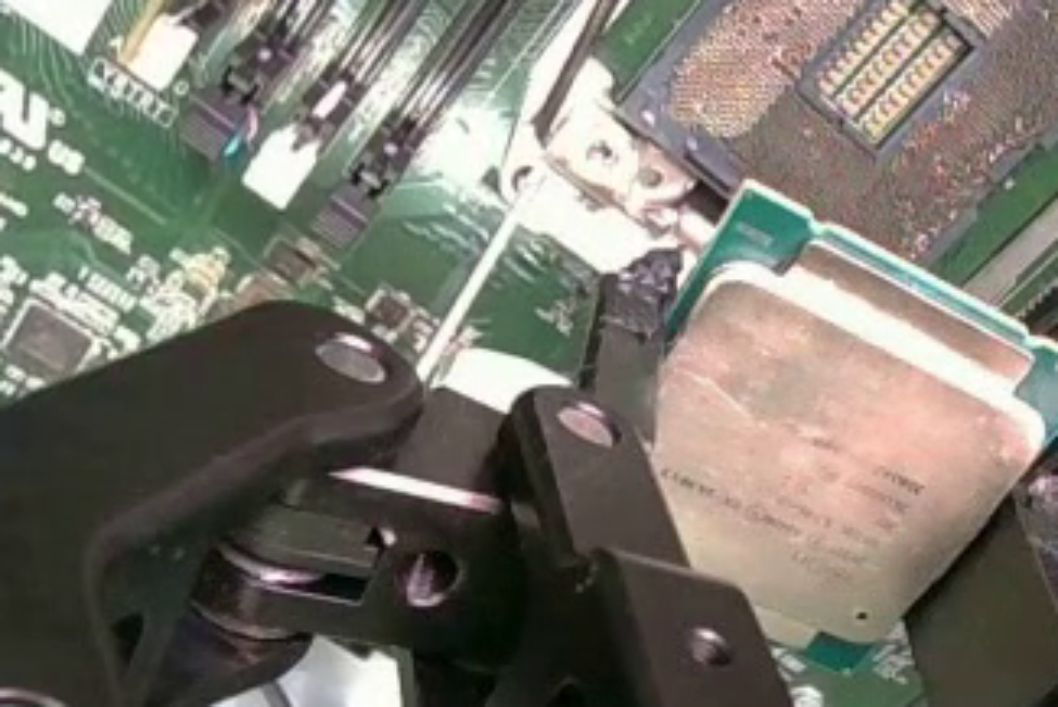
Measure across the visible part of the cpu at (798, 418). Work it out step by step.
Actual span ~ 4.2 cm
Edge pixels: (665, 343), (983, 522)
Span in pixels = sqrt((983 - 665)**2 + (522 - 343)**2) = 365 px
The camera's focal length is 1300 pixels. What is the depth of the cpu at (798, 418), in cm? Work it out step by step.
Distance from the camera = focal length * actual span / span in pixels = 1300 * 4.2 / 365 = 15.0 cm
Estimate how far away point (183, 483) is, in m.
0.086
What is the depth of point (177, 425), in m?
0.090
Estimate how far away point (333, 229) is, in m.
0.181
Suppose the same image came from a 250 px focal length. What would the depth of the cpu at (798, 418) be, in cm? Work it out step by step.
Distance from the camera = focal length * actual span / span in pixels = 250 * 4.2 / 365 = 2.9 cm
